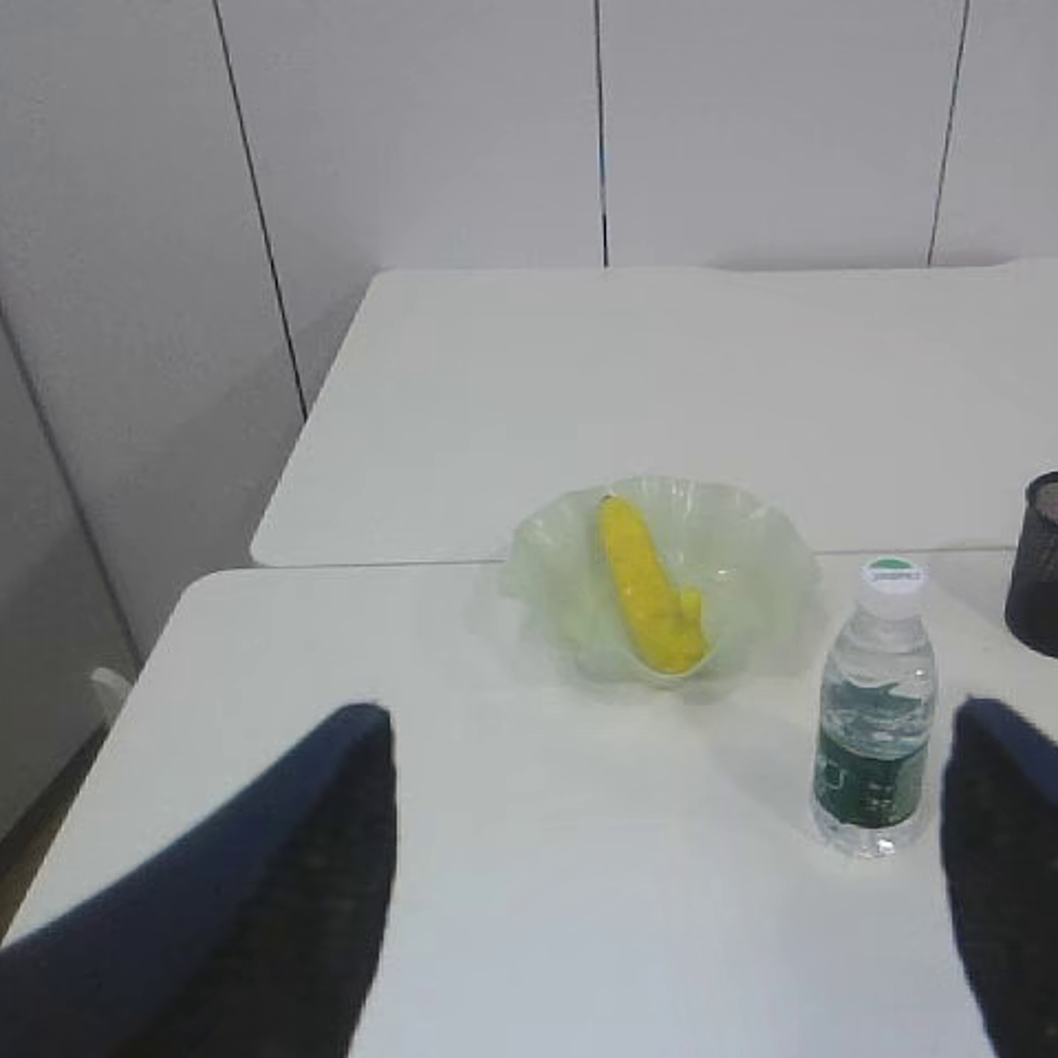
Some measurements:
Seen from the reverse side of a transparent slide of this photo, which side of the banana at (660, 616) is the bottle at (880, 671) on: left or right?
left
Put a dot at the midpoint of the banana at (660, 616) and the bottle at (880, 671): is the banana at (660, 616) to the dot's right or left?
left
